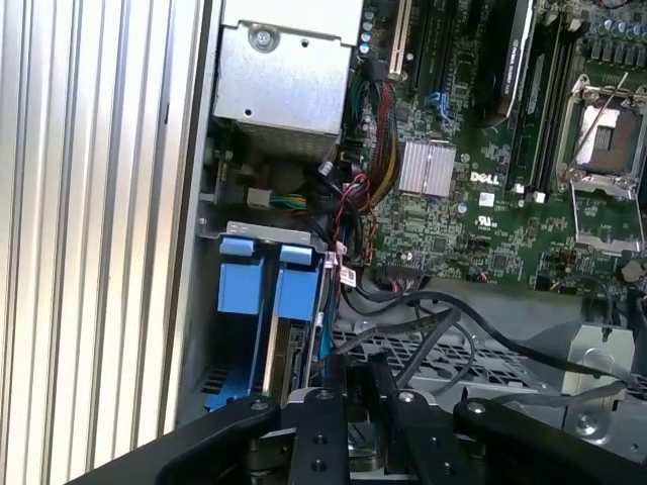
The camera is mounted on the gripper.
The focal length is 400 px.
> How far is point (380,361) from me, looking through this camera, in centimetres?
13.6 cm
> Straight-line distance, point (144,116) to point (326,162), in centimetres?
16.3 cm
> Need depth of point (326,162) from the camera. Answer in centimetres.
33.1 cm
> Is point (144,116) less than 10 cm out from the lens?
no
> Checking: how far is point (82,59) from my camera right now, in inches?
13.1 in
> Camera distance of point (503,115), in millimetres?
284 mm
